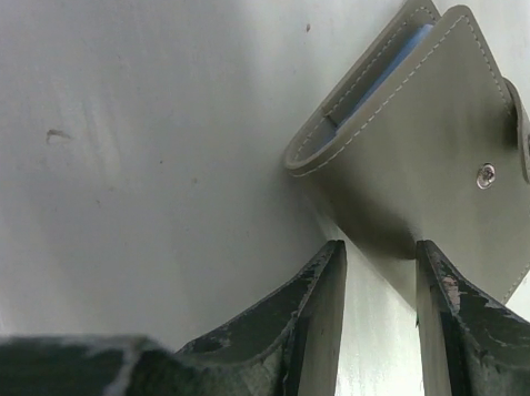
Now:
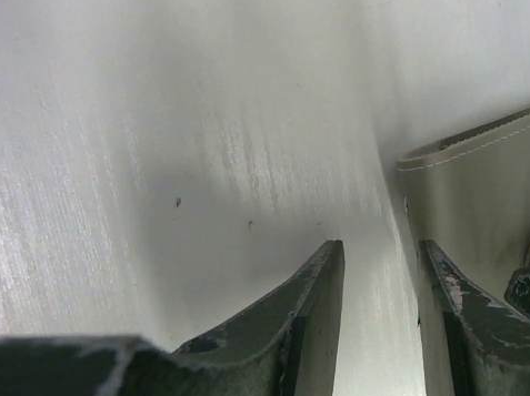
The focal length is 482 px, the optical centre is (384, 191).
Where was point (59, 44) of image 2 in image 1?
out of view
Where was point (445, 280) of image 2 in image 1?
on the gripper
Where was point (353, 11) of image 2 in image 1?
out of view
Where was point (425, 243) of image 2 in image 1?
on the gripper
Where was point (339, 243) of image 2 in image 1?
on the gripper
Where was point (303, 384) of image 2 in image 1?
on the gripper
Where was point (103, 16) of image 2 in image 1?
out of view
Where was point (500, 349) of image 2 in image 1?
on the gripper
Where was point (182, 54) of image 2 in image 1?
out of view
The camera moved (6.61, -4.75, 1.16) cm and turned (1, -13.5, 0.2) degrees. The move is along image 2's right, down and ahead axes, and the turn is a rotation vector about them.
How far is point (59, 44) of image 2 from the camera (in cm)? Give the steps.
Match in image 1: out of view, so can't triangulate
Depth by eye ≈ 11.1 cm
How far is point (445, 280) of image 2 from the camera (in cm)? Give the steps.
Match in image 1: it moves with the camera, so can't triangulate
Depth by eye ≈ 10.6 cm
